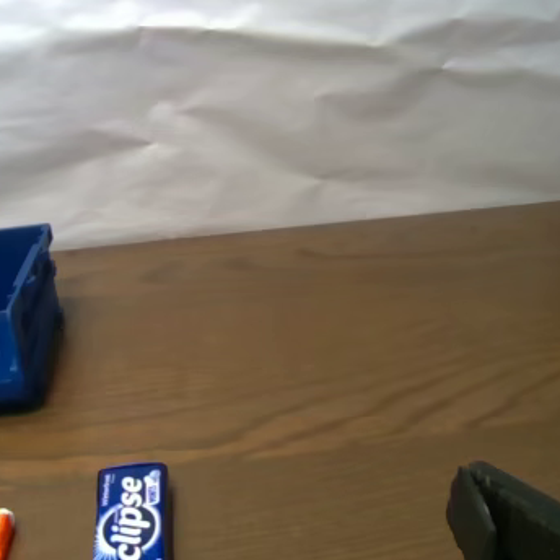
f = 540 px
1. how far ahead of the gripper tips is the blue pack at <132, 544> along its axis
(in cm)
9.4
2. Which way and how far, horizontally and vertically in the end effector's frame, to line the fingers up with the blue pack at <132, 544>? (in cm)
3.8 left, 15.0 down
